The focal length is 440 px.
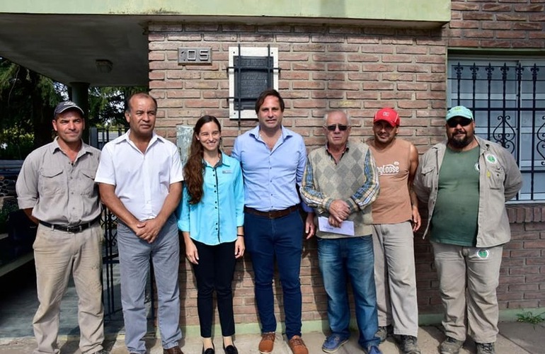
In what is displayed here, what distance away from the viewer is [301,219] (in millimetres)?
3609

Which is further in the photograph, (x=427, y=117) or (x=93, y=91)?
(x=93, y=91)

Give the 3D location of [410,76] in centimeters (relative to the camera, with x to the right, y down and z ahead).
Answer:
(128, -93, 408)

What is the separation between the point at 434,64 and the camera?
409cm

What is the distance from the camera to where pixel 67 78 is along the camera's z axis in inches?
298

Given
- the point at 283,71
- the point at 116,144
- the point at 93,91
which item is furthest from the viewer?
the point at 93,91

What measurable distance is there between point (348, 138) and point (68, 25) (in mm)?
2764

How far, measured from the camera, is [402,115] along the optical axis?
4.08 metres

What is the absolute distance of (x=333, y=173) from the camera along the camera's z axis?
344cm

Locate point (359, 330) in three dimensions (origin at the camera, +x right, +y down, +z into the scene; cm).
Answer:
(72, 127, 364)

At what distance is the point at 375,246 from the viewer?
3.66 metres

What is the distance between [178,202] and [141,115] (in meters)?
0.71

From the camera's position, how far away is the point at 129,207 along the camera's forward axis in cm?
329

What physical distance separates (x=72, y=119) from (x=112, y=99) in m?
12.9

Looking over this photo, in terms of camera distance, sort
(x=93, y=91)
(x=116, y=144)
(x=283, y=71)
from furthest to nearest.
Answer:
(x=93, y=91)
(x=283, y=71)
(x=116, y=144)

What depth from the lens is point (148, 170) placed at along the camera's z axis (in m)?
3.29

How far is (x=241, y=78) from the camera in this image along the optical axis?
12.7 feet

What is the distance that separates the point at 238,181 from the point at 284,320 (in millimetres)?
1450

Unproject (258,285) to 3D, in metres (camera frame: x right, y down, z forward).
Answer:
(-0.11, 0.89, 3.61)

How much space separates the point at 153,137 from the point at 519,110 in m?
3.58

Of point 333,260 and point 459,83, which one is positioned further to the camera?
point 459,83

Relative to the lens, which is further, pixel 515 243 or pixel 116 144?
pixel 515 243

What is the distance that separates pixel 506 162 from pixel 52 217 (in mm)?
3530
